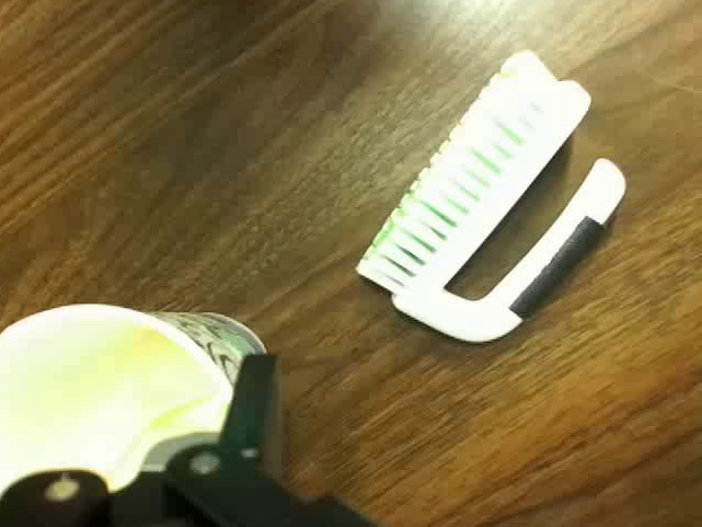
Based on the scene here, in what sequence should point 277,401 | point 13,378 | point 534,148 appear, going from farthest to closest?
point 534,148
point 13,378
point 277,401

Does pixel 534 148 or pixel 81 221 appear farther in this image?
pixel 81 221

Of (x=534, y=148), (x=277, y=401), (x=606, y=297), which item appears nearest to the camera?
(x=277, y=401)

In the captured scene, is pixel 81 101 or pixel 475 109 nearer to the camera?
pixel 475 109

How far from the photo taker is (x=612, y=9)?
32.2cm

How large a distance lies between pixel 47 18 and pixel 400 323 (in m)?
0.20

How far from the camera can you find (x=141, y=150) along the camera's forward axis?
34.1 cm

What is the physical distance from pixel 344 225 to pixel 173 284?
0.254ft

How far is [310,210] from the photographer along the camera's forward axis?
336mm

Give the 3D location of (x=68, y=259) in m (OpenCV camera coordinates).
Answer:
(-0.122, -0.002, 0.345)

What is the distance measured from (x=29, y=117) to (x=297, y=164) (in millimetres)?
118

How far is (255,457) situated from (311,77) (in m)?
0.24

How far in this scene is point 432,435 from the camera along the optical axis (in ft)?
1.10

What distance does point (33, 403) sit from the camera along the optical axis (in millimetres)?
251

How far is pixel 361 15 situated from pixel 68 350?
17.9 centimetres

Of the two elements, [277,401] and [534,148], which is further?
[534,148]

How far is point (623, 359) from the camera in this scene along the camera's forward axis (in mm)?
328

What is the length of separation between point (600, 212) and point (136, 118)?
0.634ft

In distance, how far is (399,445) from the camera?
1.104ft

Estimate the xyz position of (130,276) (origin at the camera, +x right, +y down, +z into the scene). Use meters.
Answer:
(-0.094, 0.006, 0.343)

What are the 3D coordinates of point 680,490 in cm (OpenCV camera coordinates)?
(13.5, 9.3, 32.8)

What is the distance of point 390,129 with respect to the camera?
0.33 metres

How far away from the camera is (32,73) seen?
0.34 m
